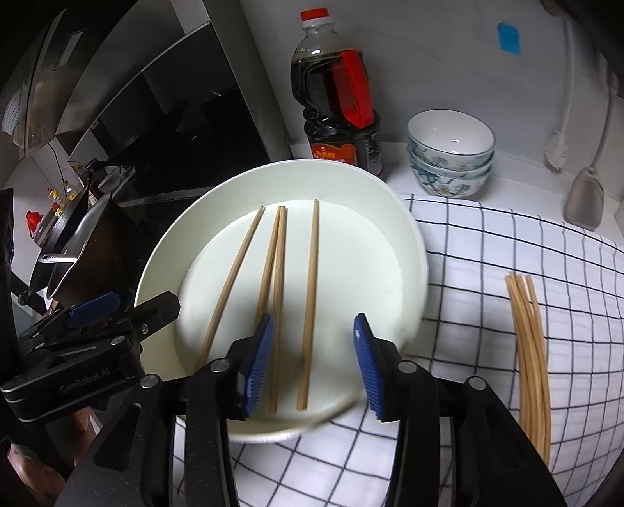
Estimate the distance between the camera and the spot at pixel (x=413, y=133). I need it in centimeters. Tell me briefly.
Maybe 23.9 cm.
Find the depth of the spot at pixel (x=415, y=171). I need it in centimeters. Answer in a sentence.
Its depth is about 27.0 cm.
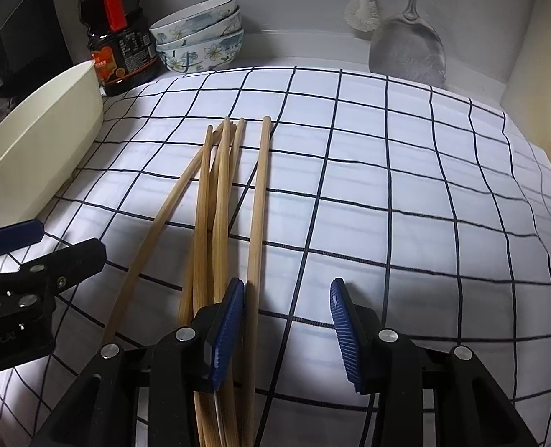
Estimate the distance between the camera and the spot at pixel (x=290, y=234). I need it in centimeters. Tell me briefly.
Maybe 14.6 cm.
Find the depth of the spot at pixel (x=282, y=100). I need it in centimeters. Answer in a sentence.
Its depth is about 22.0 cm.
